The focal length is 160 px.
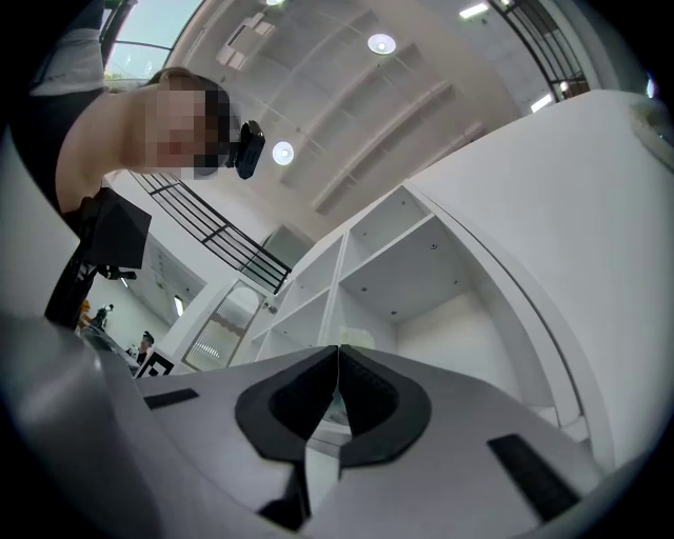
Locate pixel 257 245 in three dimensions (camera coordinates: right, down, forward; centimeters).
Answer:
(-171.3, -47.4, 307.8)

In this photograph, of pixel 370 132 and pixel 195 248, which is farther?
pixel 370 132

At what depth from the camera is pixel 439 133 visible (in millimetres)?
2717

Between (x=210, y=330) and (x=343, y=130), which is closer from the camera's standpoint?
(x=210, y=330)

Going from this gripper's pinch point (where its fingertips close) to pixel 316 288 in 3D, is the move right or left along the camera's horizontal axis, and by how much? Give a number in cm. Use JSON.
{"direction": "left", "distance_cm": 12.3}

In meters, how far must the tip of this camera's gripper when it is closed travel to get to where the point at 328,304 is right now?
0.254

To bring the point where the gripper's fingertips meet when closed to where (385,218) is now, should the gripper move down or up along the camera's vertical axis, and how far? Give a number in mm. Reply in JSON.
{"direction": "up", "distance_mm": 241}

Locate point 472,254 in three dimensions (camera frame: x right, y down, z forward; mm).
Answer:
(157, -17, 156)

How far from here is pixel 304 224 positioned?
4.244 m

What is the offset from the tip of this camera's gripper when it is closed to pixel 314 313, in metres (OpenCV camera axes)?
(-0.074, 0.089, 0.385)

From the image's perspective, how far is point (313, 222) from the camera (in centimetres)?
443.7

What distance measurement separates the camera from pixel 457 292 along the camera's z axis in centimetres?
35.1

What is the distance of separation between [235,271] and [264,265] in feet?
2.662

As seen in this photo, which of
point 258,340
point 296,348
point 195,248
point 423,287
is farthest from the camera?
point 195,248

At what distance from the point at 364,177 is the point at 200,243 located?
3.821 metres

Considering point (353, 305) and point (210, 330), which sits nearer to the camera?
point (353, 305)

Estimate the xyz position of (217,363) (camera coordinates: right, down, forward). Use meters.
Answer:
(-0.588, 0.458, 0.586)

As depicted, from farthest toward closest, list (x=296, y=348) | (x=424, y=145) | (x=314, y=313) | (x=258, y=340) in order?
(x=424, y=145) > (x=258, y=340) > (x=296, y=348) > (x=314, y=313)

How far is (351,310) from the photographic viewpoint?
36.8 centimetres

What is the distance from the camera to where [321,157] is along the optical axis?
3.517 meters

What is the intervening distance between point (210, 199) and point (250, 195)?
1176 mm

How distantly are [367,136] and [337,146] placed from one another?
752 mm

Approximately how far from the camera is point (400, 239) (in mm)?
293

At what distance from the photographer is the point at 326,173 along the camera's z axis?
3.758 metres

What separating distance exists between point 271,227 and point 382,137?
351.0 cm

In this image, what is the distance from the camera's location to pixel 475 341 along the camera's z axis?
265mm

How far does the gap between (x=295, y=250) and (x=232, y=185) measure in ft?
8.255
